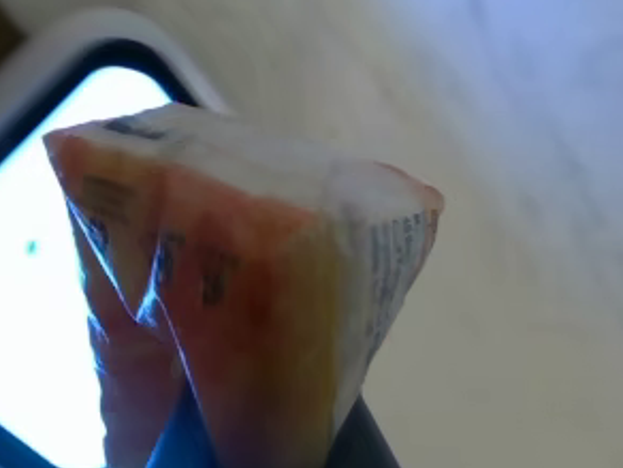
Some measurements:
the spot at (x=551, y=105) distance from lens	0.19 m.
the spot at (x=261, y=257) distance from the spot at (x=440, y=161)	0.15 m.
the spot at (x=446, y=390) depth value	0.29 m.
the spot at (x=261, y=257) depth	0.07 m.
